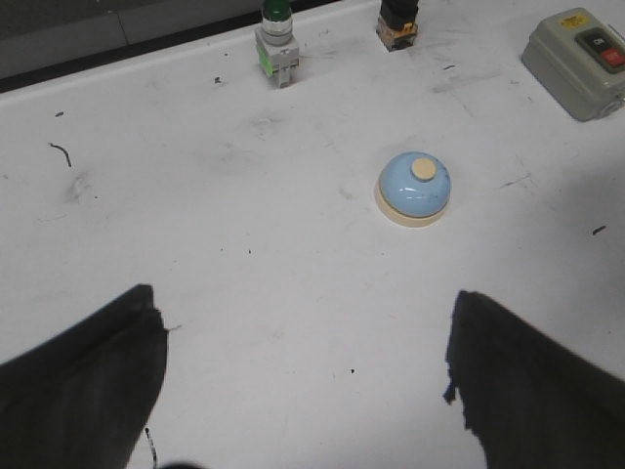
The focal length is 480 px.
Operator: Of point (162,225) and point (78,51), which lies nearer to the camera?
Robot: Point (162,225) sits closer.
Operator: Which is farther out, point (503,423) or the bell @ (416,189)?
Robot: The bell @ (416,189) is further away.
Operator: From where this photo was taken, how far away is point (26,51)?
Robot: Approximately 43.0 cm.
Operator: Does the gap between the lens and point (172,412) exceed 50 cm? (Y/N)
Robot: N
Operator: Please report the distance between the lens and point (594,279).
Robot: Close to 38.8 cm.
